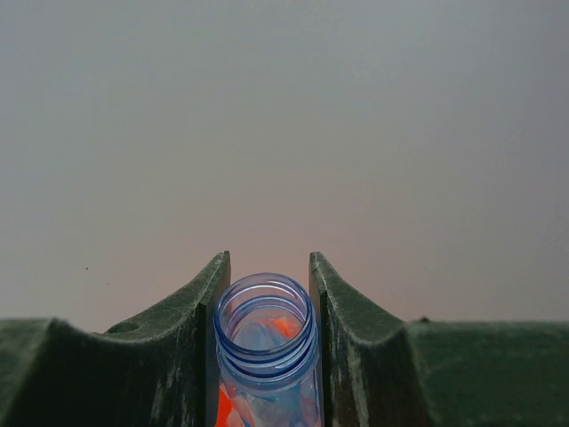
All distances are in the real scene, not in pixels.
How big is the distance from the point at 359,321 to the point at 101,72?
42.6cm

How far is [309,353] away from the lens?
11.7cm

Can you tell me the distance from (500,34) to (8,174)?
590mm

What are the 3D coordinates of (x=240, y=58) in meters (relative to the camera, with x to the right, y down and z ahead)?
(-0.053, -0.178, 0.390)

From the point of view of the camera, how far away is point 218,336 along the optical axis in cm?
10.9

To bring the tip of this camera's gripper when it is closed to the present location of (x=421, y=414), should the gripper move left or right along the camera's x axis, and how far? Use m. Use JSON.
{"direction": "right", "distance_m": 0.020}

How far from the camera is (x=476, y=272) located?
464 mm

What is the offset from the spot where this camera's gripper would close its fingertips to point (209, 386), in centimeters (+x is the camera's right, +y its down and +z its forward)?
(-1.6, 2.8, -5.2)

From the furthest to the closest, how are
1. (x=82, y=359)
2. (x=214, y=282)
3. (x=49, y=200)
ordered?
(x=49, y=200) > (x=214, y=282) > (x=82, y=359)

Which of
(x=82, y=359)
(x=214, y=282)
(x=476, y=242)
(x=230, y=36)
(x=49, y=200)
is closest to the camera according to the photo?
(x=82, y=359)

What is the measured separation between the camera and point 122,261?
435 mm

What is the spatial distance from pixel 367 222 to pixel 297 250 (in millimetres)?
97

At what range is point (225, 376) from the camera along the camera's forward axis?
0.117 metres

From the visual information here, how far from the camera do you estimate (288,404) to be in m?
0.122

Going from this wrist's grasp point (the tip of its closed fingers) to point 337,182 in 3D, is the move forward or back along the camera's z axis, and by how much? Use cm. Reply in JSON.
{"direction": "forward", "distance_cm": 28.4}

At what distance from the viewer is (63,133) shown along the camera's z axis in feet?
1.303

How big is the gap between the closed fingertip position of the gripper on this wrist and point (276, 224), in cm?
29.2

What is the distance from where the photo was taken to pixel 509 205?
1.459 feet

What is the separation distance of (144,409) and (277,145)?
0.377 meters

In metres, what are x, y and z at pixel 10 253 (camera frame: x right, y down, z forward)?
(-0.338, 0.045, 0.420)

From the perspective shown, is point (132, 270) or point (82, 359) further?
point (132, 270)

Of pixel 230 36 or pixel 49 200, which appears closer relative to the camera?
pixel 230 36

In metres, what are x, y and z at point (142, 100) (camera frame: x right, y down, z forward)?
(-0.166, -0.132, 0.397)

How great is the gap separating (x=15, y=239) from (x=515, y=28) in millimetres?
637

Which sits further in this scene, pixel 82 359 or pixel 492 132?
pixel 492 132

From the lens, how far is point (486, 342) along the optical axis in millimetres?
33

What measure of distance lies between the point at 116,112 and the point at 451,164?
0.404 m
